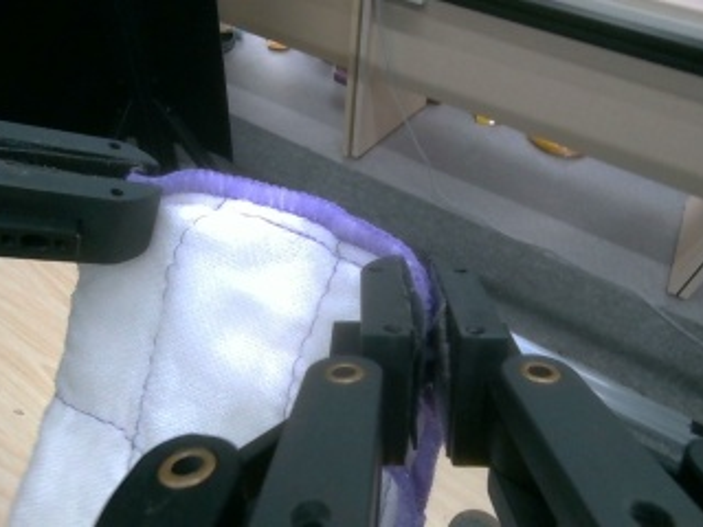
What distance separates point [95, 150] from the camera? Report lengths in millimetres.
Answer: 136
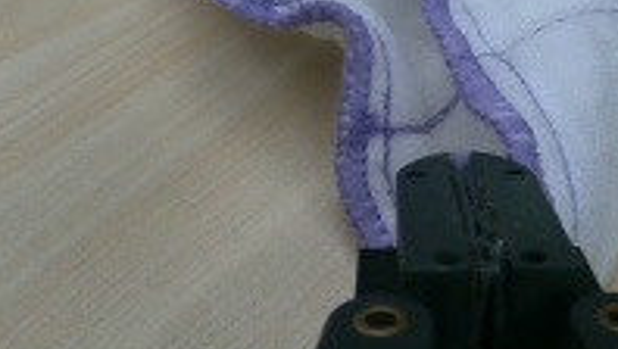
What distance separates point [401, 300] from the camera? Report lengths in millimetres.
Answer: 74
